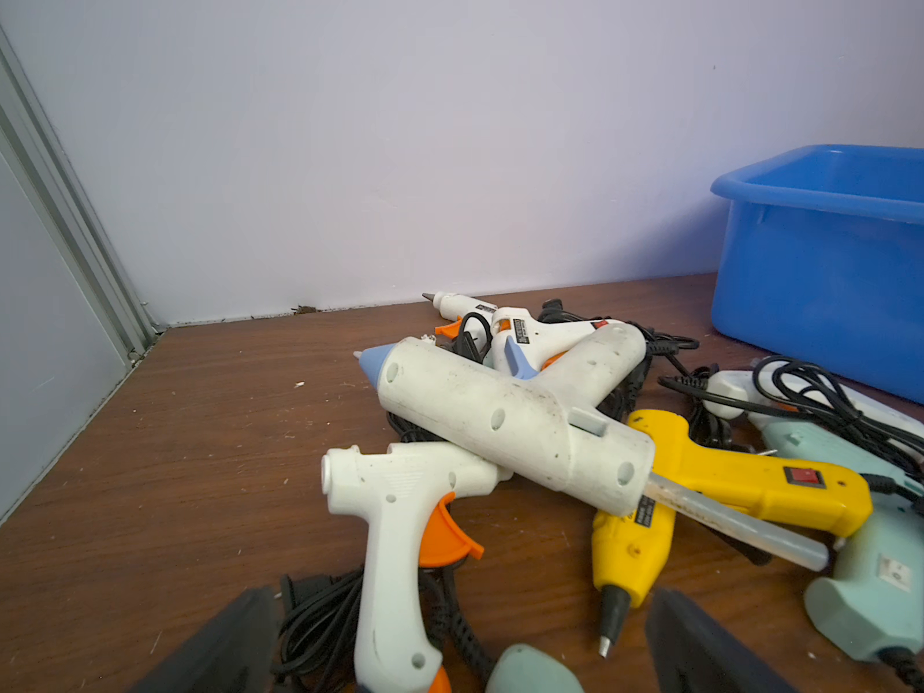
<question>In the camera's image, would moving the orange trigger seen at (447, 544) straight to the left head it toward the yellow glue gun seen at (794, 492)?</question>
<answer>no</answer>
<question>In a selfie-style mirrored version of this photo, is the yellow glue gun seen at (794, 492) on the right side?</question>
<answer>no</answer>
